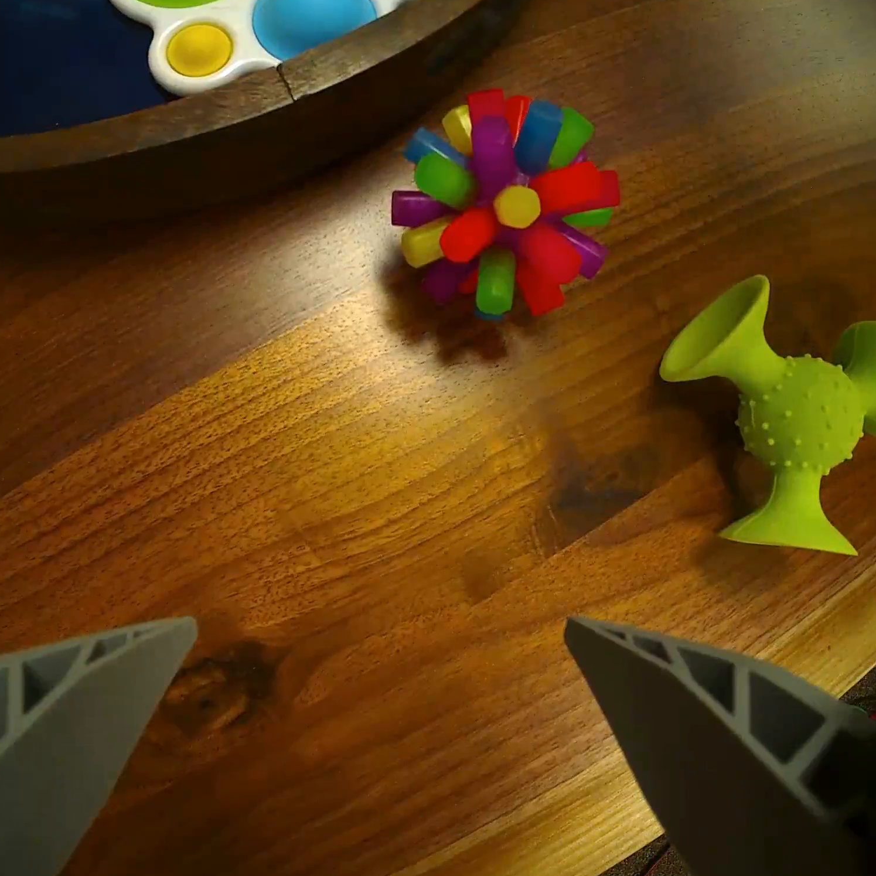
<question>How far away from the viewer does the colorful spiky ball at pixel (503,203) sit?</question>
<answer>0.154 m</answer>
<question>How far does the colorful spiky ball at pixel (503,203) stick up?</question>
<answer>0.068 m</answer>
